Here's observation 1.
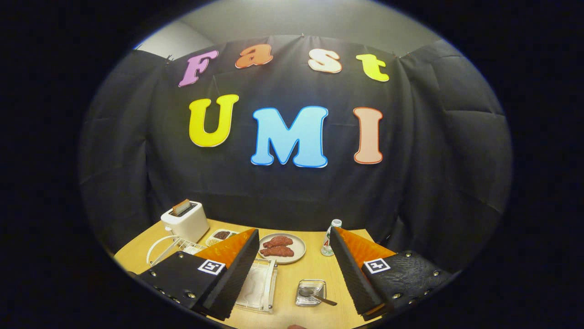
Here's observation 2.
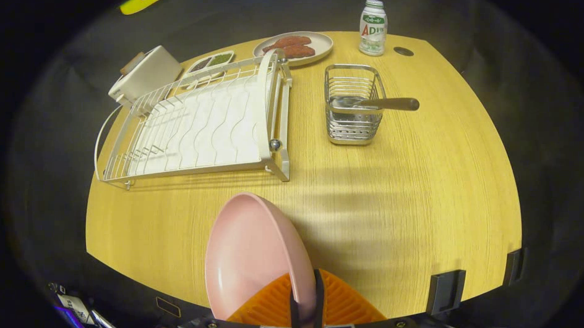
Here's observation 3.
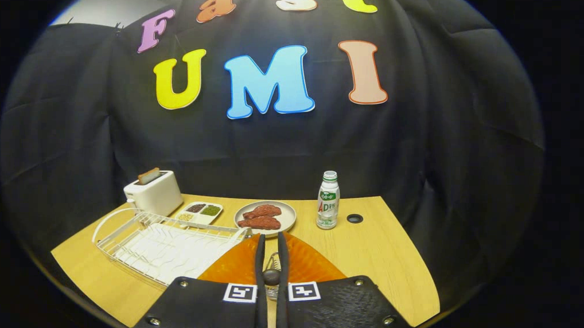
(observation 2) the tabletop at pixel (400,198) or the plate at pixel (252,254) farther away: tabletop
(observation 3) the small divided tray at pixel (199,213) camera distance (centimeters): 59.6
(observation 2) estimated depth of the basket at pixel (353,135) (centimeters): 28.2
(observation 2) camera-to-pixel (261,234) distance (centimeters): 18.6
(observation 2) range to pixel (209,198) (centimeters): 30.4
